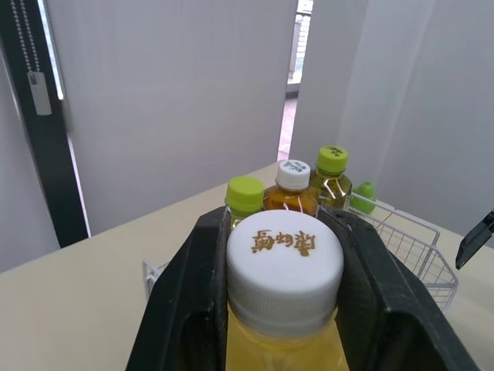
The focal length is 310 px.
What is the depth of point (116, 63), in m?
0.649
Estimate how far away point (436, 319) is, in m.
0.057
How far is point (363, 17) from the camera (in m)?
0.900
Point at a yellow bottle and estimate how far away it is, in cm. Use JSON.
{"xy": [290, 195], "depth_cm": 28.2}
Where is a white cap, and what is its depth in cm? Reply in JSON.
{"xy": [283, 278], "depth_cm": 6.8}
